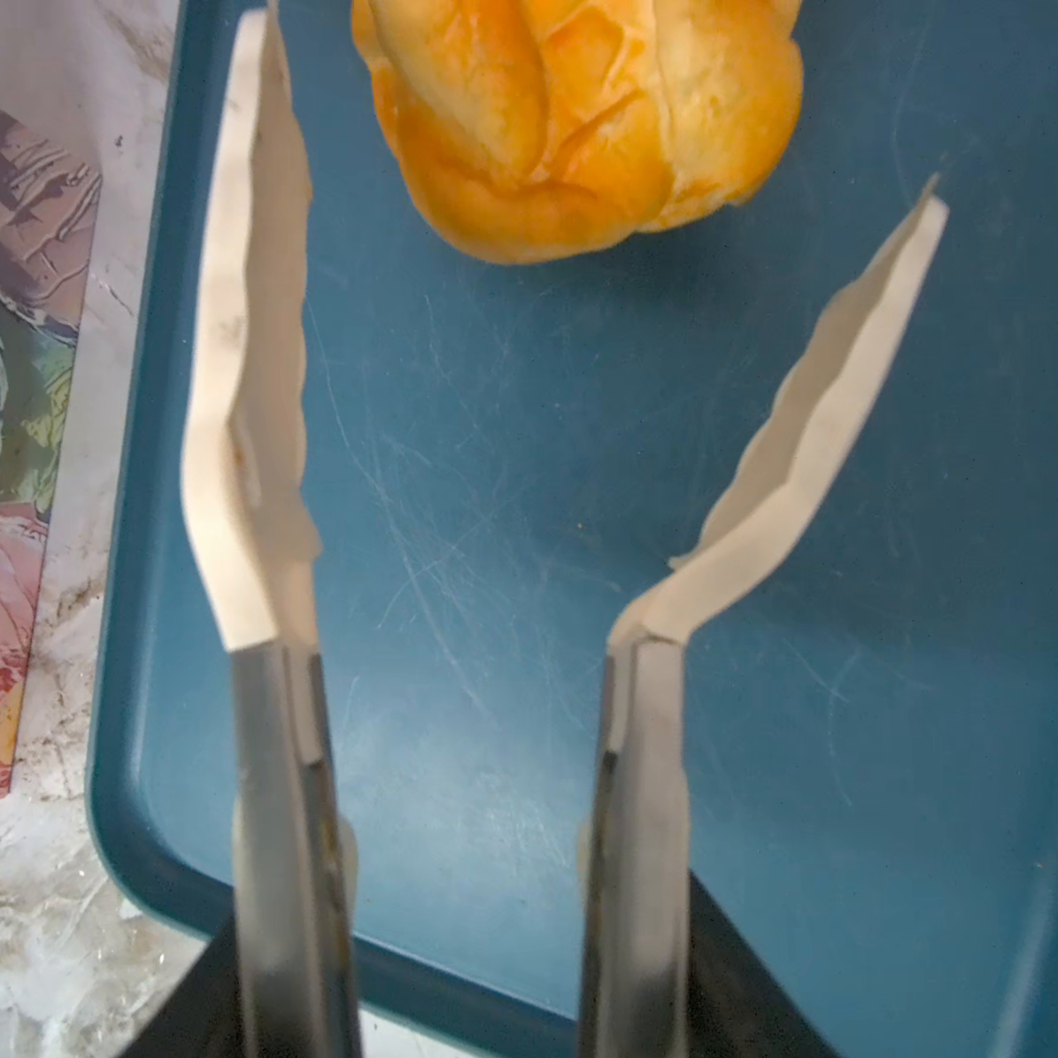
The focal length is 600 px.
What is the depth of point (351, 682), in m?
0.176
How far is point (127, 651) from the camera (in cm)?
19.3
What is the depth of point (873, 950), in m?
0.147
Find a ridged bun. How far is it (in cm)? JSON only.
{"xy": [578, 120], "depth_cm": 11.7}
